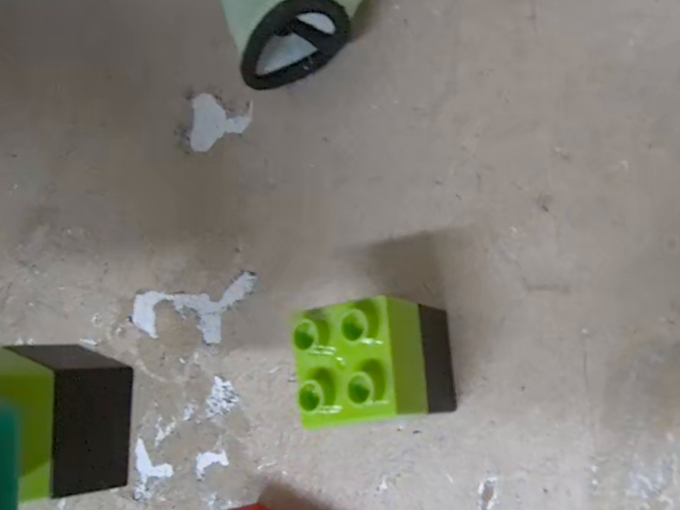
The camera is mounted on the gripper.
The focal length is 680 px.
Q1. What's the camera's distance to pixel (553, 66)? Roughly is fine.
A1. 21 cm

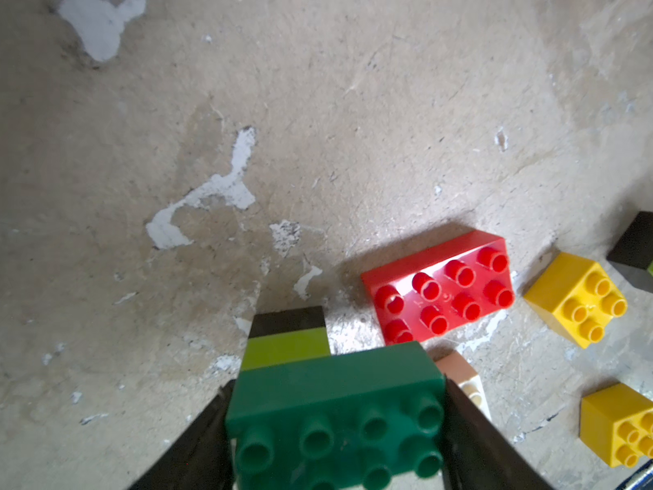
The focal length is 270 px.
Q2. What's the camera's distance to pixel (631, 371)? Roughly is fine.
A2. 17 cm

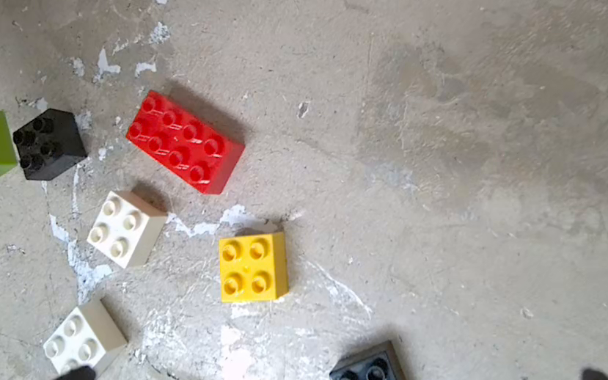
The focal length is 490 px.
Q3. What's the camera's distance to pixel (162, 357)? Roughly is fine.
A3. 31 cm

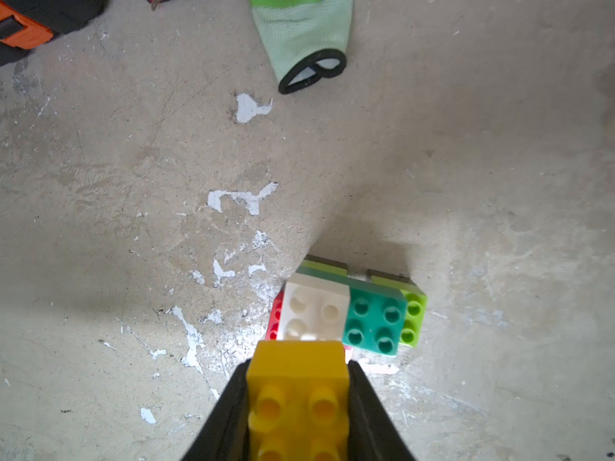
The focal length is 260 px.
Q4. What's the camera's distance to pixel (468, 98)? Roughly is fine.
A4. 18 cm

